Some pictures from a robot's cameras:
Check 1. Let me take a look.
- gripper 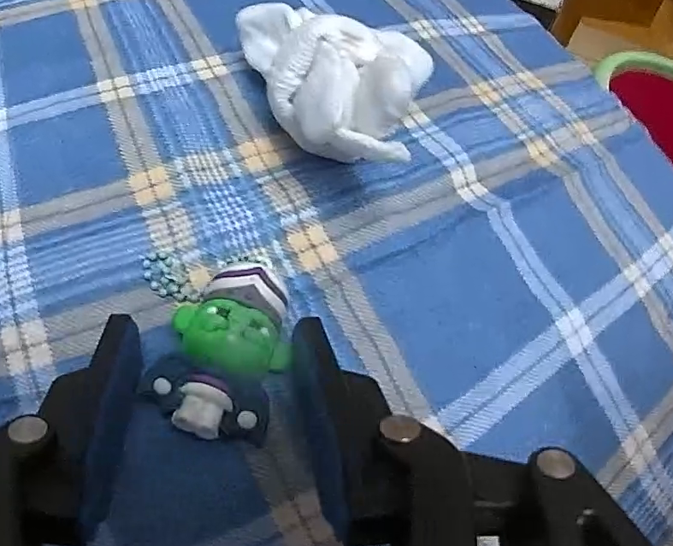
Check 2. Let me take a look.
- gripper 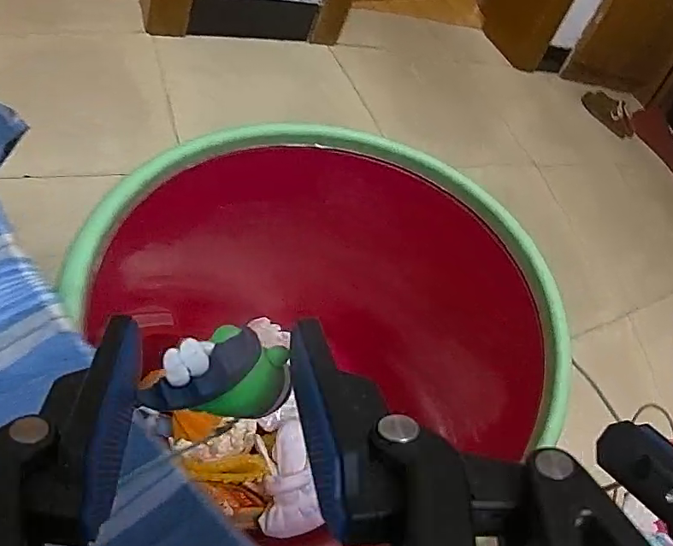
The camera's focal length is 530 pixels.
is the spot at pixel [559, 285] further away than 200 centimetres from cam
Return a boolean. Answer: false
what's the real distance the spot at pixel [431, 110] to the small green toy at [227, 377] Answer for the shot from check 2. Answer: about 139.0 centimetres
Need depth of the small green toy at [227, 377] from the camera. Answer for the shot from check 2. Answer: about 11.6 centimetres
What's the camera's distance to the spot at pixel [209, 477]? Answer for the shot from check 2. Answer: about 35.7 centimetres
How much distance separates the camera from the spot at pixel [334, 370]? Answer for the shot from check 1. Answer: about 10.4 centimetres
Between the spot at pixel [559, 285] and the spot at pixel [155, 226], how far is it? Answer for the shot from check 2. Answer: about 111.0 centimetres
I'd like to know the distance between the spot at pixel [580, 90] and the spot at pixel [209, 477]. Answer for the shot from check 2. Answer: about 212.8 centimetres
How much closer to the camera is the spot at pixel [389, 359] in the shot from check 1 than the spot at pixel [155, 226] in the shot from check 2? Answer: 12.0 centimetres
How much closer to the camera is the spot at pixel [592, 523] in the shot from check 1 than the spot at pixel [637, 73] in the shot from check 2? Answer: 201.4 centimetres
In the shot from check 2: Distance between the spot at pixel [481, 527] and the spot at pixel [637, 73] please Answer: about 263.7 centimetres
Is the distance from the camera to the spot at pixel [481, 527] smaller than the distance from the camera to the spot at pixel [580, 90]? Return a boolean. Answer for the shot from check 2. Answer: true
